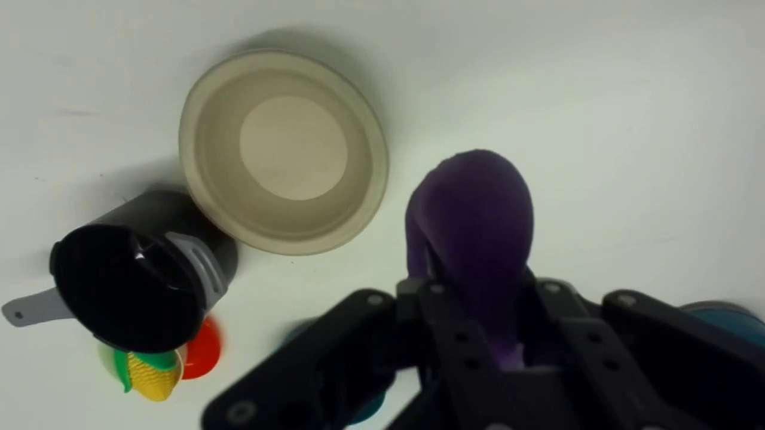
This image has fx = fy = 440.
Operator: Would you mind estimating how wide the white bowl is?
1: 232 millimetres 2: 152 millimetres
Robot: 2
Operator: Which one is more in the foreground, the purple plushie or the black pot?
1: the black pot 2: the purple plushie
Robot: 2
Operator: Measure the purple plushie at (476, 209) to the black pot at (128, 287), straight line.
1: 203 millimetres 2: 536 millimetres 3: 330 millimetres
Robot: 3
